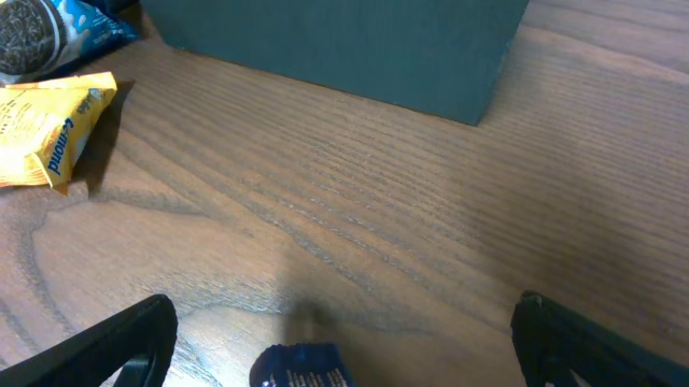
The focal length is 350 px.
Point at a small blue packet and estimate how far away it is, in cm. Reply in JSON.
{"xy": [303, 364], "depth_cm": 11.8}
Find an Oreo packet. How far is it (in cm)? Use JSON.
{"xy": [58, 32], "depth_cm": 20.2}
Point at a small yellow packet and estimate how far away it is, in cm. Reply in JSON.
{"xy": [51, 109], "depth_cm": 17.6}
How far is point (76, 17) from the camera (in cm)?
20.6
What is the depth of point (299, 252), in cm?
15.8
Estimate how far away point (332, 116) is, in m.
0.19
